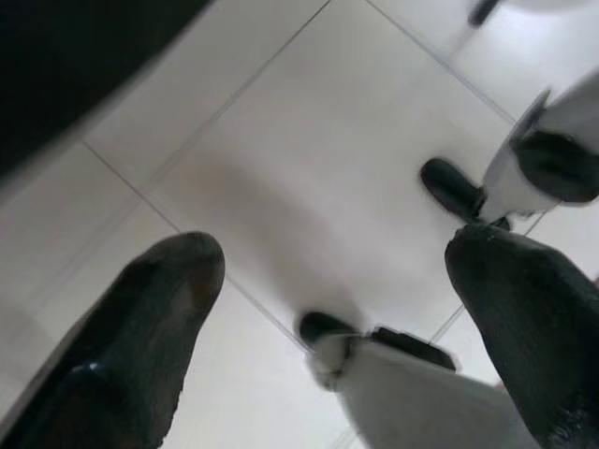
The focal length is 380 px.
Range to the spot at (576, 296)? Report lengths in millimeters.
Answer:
64mm
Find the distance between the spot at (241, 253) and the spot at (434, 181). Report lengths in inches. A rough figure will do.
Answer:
14in
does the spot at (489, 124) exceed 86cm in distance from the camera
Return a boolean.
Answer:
false
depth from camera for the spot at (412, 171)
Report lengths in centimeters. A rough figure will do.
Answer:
67cm
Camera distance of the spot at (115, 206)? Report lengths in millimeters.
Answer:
668mm
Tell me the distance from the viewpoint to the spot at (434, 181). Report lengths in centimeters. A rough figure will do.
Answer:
65cm
